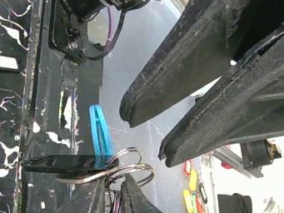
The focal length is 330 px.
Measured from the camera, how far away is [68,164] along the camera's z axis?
141 millimetres

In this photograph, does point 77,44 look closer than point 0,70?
No

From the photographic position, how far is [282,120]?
0.482 feet

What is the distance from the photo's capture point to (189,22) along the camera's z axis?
0.407 feet

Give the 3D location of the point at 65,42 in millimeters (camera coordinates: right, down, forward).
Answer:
(-110, -92, 477)

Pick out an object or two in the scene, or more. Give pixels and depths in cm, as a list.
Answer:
- black-headed key (63, 163): 14.2 cm

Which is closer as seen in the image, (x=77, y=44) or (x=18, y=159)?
(x=18, y=159)

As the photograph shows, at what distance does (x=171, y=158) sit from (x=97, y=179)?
0.032 meters

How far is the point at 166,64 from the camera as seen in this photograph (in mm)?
124

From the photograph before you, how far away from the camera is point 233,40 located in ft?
0.518

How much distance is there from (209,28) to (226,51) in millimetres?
33

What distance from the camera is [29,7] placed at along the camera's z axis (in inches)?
17.43

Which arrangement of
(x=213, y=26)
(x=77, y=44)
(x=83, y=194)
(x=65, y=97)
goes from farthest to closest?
(x=77, y=44), (x=65, y=97), (x=213, y=26), (x=83, y=194)

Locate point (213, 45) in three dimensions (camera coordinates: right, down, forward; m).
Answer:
(0.030, -0.025, 0.144)

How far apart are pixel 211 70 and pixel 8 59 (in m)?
0.294

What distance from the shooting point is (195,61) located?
14.0 centimetres

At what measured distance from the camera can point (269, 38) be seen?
11.3 centimetres

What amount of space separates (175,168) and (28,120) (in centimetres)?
38.0
